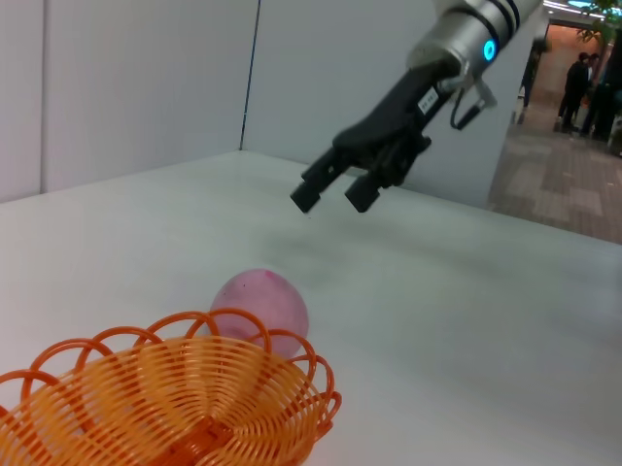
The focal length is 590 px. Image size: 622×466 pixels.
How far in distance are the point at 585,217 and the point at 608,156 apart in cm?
104.4

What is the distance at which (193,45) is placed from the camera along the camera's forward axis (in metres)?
0.705

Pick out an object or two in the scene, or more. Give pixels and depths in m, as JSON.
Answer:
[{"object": "corridor", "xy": [549, 160], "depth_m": 3.278}]

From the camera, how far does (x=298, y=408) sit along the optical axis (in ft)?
0.939

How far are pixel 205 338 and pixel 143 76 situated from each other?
1.384ft

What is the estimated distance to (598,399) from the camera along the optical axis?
0.375 meters

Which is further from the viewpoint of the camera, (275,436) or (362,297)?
(362,297)

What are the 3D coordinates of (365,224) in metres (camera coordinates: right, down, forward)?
(0.066, -0.012, 0.636)

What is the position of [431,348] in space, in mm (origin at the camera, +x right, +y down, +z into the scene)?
(87, 76, 403)

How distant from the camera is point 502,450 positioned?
0.313m

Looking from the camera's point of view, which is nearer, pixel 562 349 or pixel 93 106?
pixel 562 349

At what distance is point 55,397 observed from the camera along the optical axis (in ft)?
0.825

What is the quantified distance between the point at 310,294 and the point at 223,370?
0.159m

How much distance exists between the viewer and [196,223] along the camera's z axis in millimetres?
559

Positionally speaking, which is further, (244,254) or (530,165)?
(530,165)

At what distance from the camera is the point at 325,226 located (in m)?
0.611

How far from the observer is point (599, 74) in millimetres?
3160

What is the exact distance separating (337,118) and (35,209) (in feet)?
1.400
